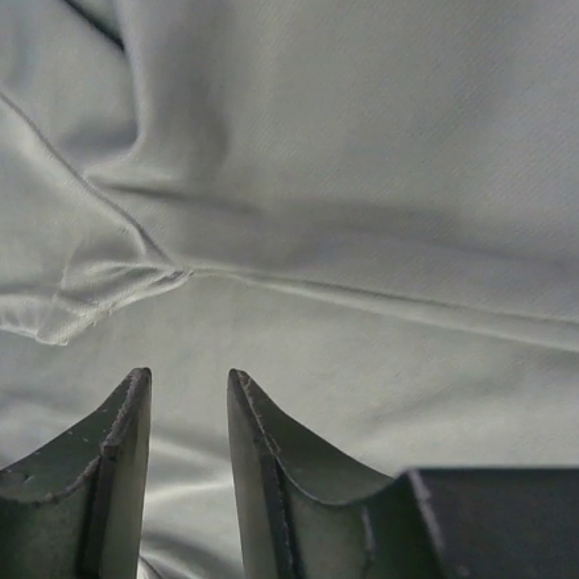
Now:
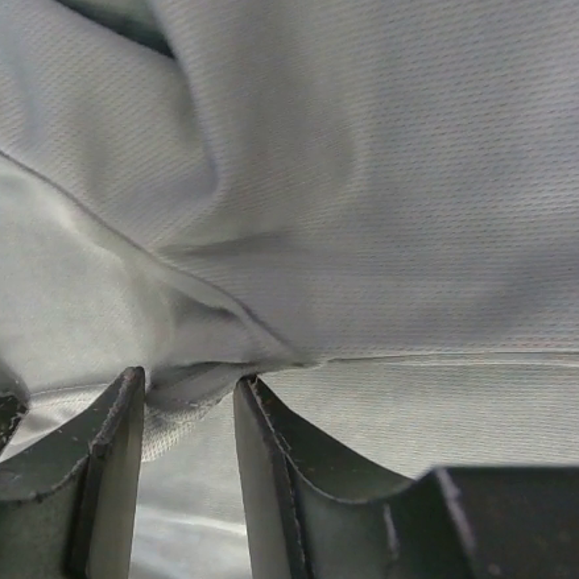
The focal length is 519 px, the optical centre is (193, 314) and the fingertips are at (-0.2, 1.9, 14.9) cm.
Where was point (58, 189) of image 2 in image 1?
[28, 122]
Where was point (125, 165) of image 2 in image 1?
[79, 120]
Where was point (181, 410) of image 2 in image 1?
[83, 306]
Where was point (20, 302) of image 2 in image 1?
out of view
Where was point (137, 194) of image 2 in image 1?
[81, 138]
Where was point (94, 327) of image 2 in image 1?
[29, 240]
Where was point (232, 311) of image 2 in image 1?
[132, 232]
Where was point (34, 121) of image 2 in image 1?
[21, 70]
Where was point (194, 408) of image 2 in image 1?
[94, 304]
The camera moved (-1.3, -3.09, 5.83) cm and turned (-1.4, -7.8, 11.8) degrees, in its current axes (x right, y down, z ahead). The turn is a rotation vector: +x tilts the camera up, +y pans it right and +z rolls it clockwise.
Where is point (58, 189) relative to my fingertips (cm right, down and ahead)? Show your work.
Match in image 1: (28, 122)
Lens distortion: small
Without the rotation = (28, 122) rotated by (1.4, 7.8, -11.8) degrees = (66, 145)
Shift in y = 145 − 189 = -44 px
Pixels from centre = 145 − 314 = -169 px
Depth = (focal length × move down − pixels from centre × move ahead) ÷ shift = (519 × (-3.09) − (-169) × 5.83) ÷ (-44) = (-1603.71 − (-985.27)) ÷ (-44) = -618.44 ÷ (-44) = 14.1 cm
Right of the camera = (x − centre x) × depth ÷ focal length = (58 − 193) × 14.1 ÷ 519 = -3.7 cm
Down from the camera = (y − centre y) × depth ÷ focal length = (189 − 314) × 14.1 ÷ 519 = -3.4 cm
Offset = (right, down, depth) − fingertips = (-3.7, -3.4, 14.1) − (-0.2, 1.9, 14.9) = (-3.5, -5.3, -0.8) cm
Between the fingers? no
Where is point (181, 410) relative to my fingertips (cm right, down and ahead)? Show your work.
Match in image 1: (83, 306)
Lens distortion: small
Without the rotation = (83, 306) rotated by (1.4, 7.8, -11.8) degrees = (154, 309)
Shift in y = 309 − 410 = -101 px
Pixels from centre = 309 − 314 = -5 px
Depth = (focal length × move down − pixels from centre × move ahead) ÷ shift = (519 × (-3.09) − (-5) × 5.83) ÷ (-101) = (-1603.71 − (-29.15)) ÷ (-101) = -1574.56 ÷ (-101) = 15.6 cm
Right of the camera = (x − centre x) × depth ÷ focal length = (181 − 193) × 15.6 ÷ 519 = -0.4 cm
Down from the camera = (y − centre y) × depth ÷ focal length = (410 − 314) × 15.6 ÷ 519 = 2.9 cm
Offset = (right, down, depth) − fingertips = (-0.4, 2.9, 15.6) − (-0.2, 1.9, 14.9) = (-0.2, 1.0, 0.7) cm
Between the fingers? maybe
